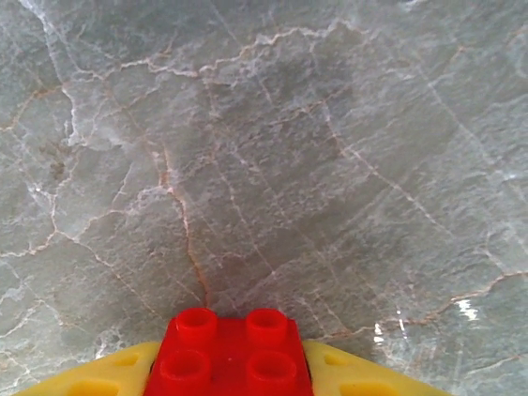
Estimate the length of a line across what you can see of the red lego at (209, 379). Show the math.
True size ≈ 3.1 cm
Opposite edges: (149, 379), (309, 379)
Size in the image = 309 - 149 = 160 px
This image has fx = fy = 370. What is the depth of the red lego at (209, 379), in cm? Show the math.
Depth = focal length * true size / size in the image = 370 * 3.1 / 160 = 7.2 cm
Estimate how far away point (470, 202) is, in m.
0.079
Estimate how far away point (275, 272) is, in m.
0.089
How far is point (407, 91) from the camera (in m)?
0.074
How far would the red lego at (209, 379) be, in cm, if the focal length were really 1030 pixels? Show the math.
Depth = focal length * true size / size in the image = 1030 * 3.1 / 160 = 20.0 cm
